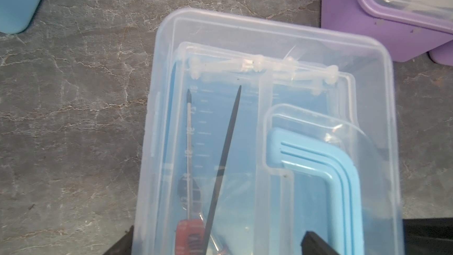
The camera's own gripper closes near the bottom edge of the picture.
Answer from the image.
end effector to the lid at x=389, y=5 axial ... 15.3 cm.
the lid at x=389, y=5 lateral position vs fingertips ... Right by 17.6 cm.
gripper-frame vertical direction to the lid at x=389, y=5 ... Up.
